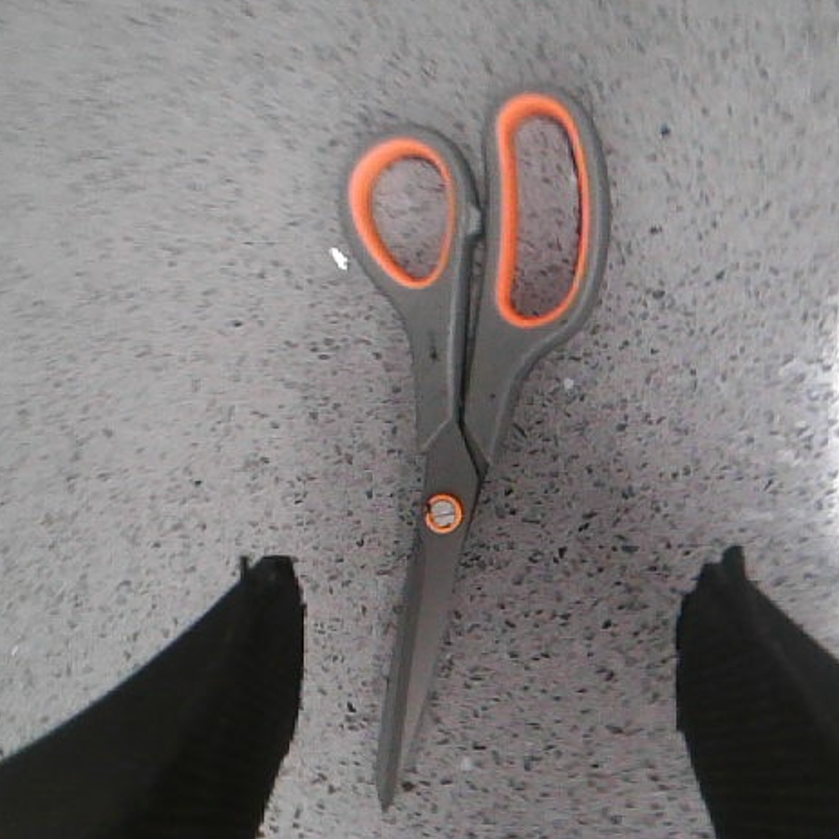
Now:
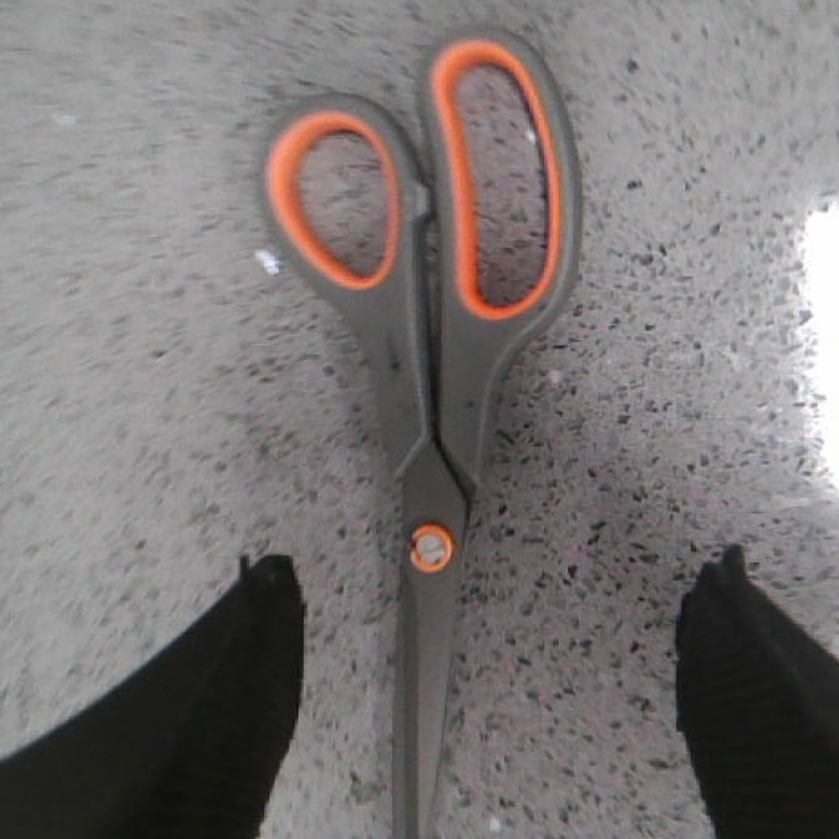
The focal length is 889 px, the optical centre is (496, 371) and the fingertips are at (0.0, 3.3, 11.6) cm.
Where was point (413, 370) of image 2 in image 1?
[448, 361]
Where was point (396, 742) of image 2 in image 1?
[391, 683]
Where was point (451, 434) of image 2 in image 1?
[473, 419]
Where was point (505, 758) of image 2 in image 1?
[482, 707]
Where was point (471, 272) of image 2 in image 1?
[507, 285]
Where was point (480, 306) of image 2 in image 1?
[511, 314]
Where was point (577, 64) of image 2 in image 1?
[619, 124]
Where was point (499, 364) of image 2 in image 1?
[522, 365]
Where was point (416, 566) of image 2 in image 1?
[429, 527]
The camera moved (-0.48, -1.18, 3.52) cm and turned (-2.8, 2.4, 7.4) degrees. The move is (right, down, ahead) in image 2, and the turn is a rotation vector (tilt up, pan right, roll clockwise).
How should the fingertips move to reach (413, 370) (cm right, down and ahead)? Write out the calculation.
Same point in image 1: (448, 361)
Lens distortion: small
Corrected for the turn = (448, 361) rotated by (2.8, -2.4, -7.4) degrees = (407, 326)
Disparity in y = 326 - 370 = -44 px
Pixels from centre = 326 - 371 = -45 px
Depth = (focal length × move down - pixels from centre × move ahead) / disparity = (889 × (-1.18) - (-45) × 3.52) / (-44) = (-1049.02 - (-158.4)) / (-44) = -890.62 / (-44) = 20.2 cm
Right of the camera = (x - centre x) × depth / focal length = (413 - 496) × 20.2 / 889 = -1.9 cm
Down from the camera = (y - centre y) × depth / focal length = (370 - 371) × 20.2 / 889 = 0.0 cm
From the fingertips = (right, down, depth) - fingertips = (-1.9, 0.0, 20.2) - (0.0, 3.3, 11.6) = (-1.9, -3.3, 8.6) cm
Between the fingers? no
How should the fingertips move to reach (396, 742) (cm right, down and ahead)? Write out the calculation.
Same point in image 1: (391, 683)
Lens distortion: small
Corrected for the turn = (391, 683) rotated by (2.8, -2.4, -7.4) degrees = (393, 650)
Disparity in y = 650 - 742 = -92 px
Pixels from centre = 650 - 371 = 279 px
Depth = (focal length × move down - pixels from centre × move ahead) / disparity = (889 × (-1.18) - 279 × 3.52) / (-92) = (-1049.02 - 982.08) / (-92) = -2031.1 / (-92) = 22.1 cm
Right of the camera = (x - centre x) × depth / focal length = (396 - 496) × 22.1 / 889 = -2.5 cm
Down from the camera = (y - centre y) × depth / focal length = (742 - 371) × 22.1 / 889 = 9.2 cm
From the fingertips = (right, down, depth) - fingertips = (-2.5, 9.2, 22.1) - (0.0, 3.3, 11.6) = (-2.5, 5.9, 10.5) cm
Between the fingers? no
